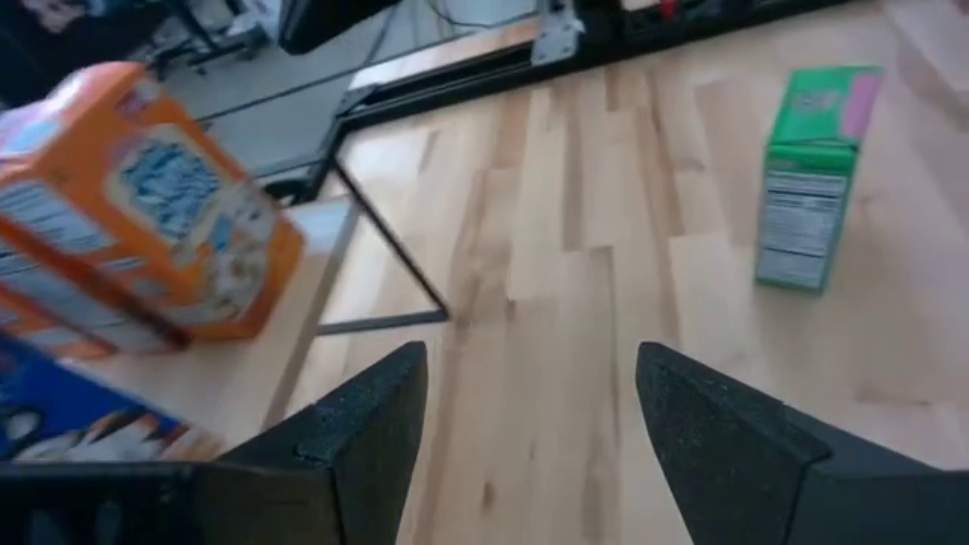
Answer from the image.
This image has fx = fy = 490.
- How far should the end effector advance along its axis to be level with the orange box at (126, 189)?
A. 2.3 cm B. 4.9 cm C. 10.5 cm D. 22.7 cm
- C.
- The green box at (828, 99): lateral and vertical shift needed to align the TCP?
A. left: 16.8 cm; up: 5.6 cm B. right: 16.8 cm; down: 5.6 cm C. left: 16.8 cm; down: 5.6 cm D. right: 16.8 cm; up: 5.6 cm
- D.
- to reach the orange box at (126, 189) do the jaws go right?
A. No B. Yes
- A.
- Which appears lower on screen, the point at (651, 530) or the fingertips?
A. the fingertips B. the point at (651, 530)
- B.
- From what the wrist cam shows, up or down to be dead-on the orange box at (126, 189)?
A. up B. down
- A.
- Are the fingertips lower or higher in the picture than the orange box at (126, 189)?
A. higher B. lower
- B.
